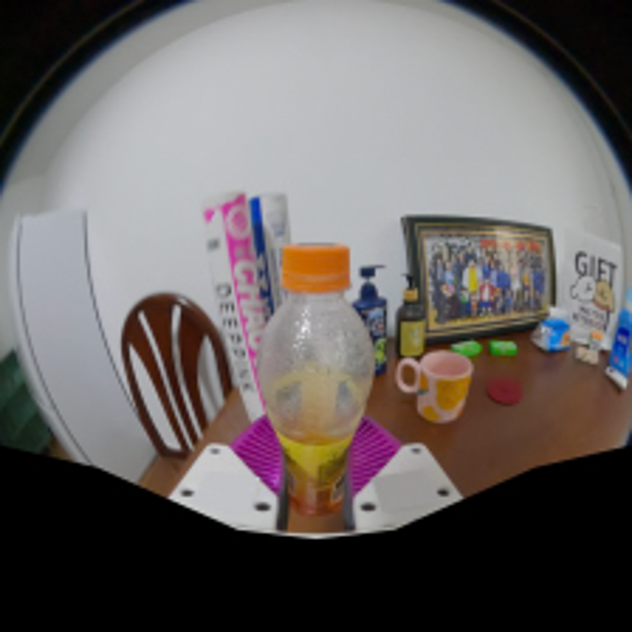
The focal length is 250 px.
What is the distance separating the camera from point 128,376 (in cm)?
63.7

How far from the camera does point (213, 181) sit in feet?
2.067

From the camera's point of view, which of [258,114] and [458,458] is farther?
[258,114]

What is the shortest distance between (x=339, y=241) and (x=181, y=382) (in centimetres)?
66.3

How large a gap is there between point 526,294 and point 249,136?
3.295 ft

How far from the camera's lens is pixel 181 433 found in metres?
0.704

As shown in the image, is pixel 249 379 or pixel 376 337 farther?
pixel 376 337

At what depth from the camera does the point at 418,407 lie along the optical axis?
395 mm

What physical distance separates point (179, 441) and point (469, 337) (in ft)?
3.359

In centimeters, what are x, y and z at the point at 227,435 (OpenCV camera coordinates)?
(-16.6, 22.3, 39.2)

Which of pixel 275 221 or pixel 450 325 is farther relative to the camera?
pixel 450 325

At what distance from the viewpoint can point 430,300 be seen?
62.5cm

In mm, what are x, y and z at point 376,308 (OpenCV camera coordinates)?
(120, -12, 490)

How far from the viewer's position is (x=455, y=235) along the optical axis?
59.3cm

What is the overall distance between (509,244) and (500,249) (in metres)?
0.046

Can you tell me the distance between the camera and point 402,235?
645 millimetres

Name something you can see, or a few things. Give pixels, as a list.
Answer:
- orange cap [317,269]

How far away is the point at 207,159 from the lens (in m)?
0.606
